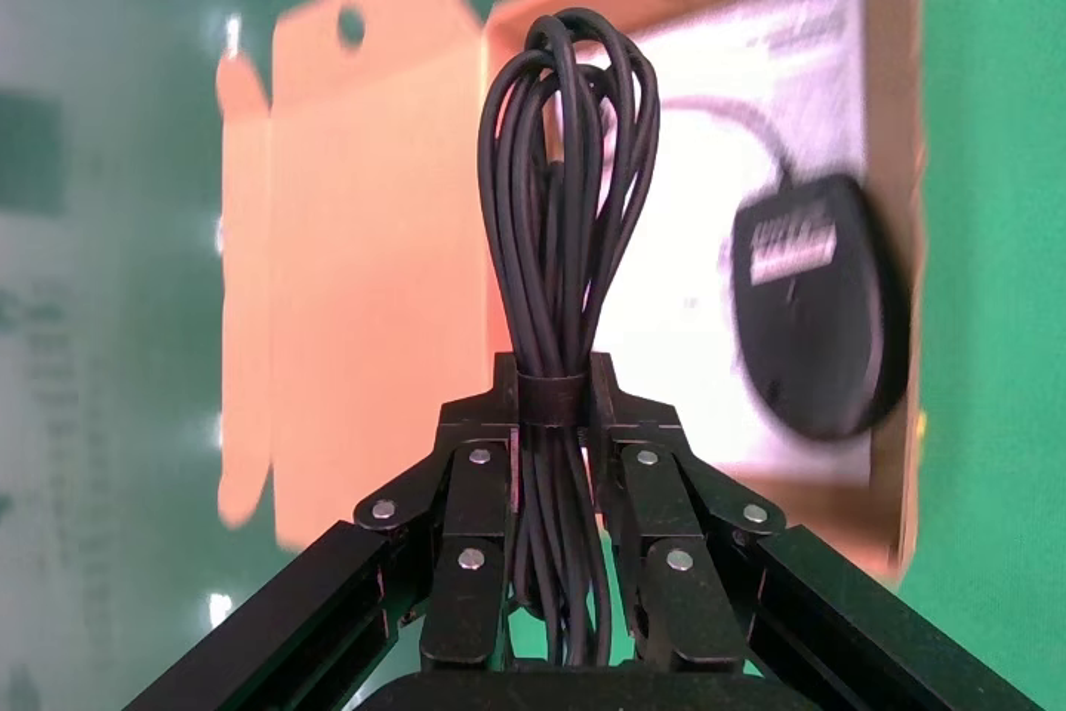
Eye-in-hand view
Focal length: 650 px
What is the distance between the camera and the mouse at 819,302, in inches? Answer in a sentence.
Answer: Looking through the camera, the mouse at 819,302 is about 9.5in away.
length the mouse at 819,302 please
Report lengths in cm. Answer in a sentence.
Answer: Measured end to end, the mouse at 819,302 is approximately 10.0cm.
